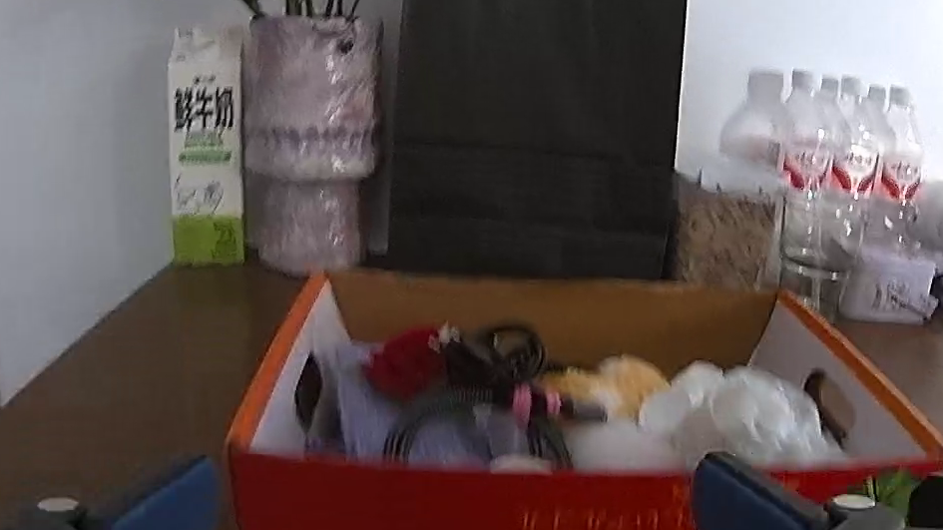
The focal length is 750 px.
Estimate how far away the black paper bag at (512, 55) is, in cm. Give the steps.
Actual span ≈ 25.0 cm
Edges: (400, 49), (680, 66)
Apparent span = √((680 − 400)² + (66 − 49)²) = 281 px
Distance = focal length × actual span ÷ apparent span = 750 × 25.0 ÷ 281 = 66.7 cm
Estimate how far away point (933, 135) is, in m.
0.732
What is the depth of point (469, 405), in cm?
35.2
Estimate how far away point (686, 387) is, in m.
0.387
